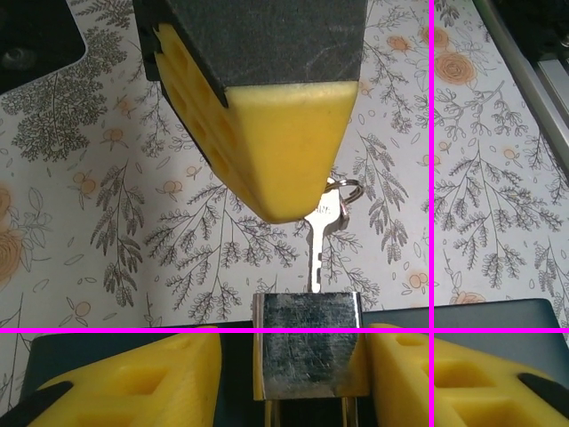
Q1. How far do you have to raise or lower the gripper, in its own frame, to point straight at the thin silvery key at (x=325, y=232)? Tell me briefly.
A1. A correction of 20 millimetres up.

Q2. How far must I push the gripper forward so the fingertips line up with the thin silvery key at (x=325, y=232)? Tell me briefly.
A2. Around 25 millimetres to go.

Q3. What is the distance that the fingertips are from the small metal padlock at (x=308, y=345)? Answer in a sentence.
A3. That's about 9 millimetres.

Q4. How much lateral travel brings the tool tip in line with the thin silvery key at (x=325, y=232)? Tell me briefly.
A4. 10 millimetres to the right, approximately.

